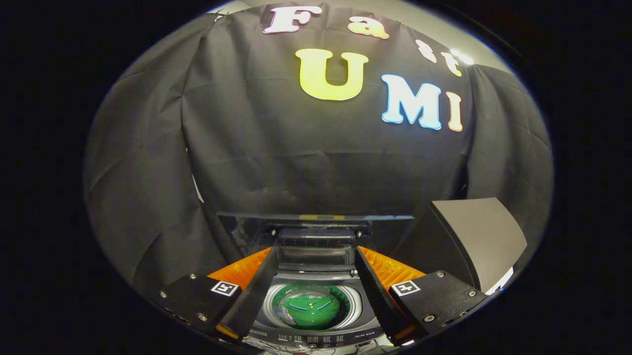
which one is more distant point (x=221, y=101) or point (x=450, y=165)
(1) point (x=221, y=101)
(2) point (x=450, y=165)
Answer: (2)
